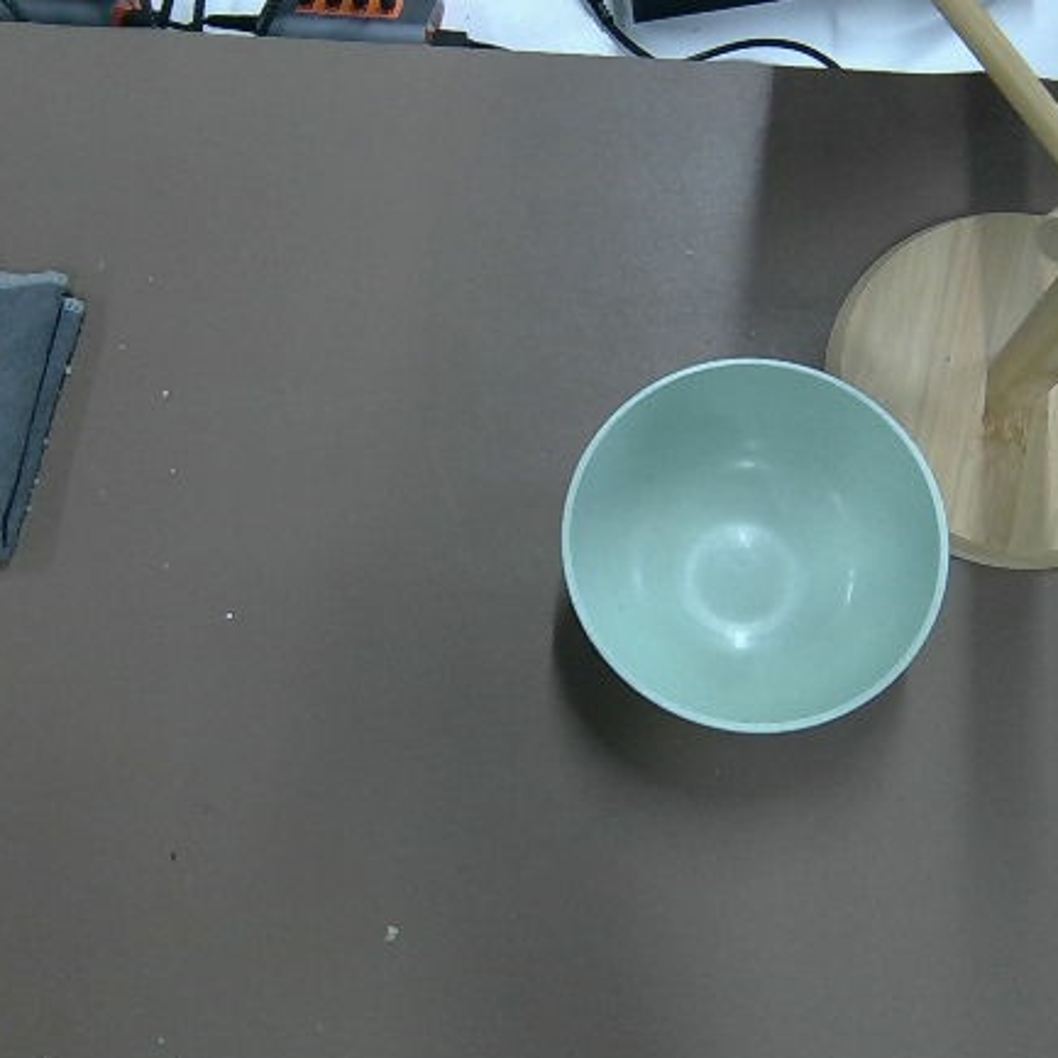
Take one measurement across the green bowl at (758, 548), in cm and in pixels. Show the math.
Physical span ≈ 13.4 cm
Edges: (563, 546), (946, 546)
Apparent span = 946 - 563 = 383 px
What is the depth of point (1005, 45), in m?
0.326
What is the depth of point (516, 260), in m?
0.491
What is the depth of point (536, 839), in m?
0.425
